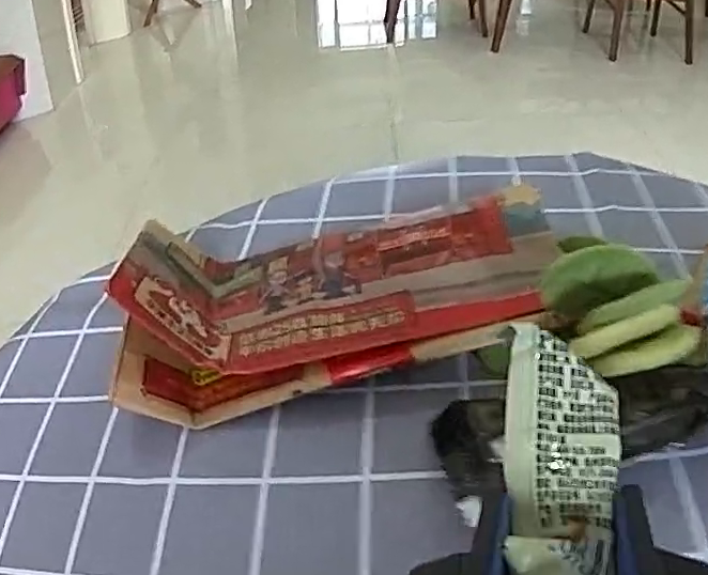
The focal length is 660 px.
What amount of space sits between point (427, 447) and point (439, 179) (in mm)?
170

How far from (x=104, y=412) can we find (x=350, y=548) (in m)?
0.11

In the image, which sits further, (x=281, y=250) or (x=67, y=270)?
(x=67, y=270)

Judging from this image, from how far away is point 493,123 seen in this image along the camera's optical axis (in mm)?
1994

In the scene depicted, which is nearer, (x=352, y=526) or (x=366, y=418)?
(x=352, y=526)

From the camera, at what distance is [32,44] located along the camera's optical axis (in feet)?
8.12

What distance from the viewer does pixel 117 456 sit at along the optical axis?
213 millimetres

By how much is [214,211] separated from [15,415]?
60.59 inches

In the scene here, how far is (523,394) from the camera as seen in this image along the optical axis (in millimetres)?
117

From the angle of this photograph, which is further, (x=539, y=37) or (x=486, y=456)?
(x=539, y=37)

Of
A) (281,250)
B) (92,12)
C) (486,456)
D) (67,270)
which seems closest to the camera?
(486,456)

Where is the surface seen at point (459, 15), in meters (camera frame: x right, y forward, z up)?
(0.445, 3.021, 1.340)

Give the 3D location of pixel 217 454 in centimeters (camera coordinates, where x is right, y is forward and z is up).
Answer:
(-4.7, 20.9, -5.3)

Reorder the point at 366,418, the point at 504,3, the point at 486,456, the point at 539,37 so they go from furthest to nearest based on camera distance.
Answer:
the point at 539,37
the point at 504,3
the point at 366,418
the point at 486,456

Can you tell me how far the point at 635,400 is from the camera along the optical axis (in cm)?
17.5

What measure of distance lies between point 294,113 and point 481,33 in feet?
3.51

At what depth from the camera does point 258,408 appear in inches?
8.46

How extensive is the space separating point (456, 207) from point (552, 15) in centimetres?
318.0

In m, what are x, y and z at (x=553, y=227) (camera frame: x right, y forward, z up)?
(0.089, 0.286, 0.028)

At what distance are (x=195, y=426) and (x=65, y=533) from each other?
5.9 centimetres

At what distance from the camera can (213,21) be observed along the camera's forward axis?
3463 mm

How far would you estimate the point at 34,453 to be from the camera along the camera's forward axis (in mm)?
219

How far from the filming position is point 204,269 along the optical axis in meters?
0.27
